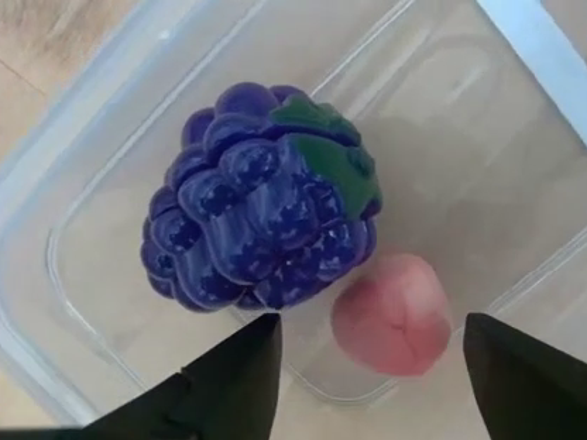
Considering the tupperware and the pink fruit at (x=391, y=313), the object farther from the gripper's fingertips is the tupperware.
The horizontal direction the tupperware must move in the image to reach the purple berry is right.
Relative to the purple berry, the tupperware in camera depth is farther.
